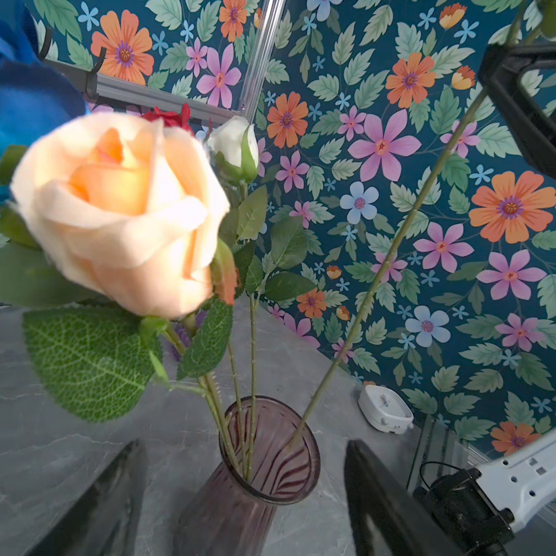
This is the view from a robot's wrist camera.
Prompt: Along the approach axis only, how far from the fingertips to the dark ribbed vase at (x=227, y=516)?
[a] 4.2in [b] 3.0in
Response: a

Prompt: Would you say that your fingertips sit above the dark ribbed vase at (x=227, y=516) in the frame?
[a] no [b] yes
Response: b

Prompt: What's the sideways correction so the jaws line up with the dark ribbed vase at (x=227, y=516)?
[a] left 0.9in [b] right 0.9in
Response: a

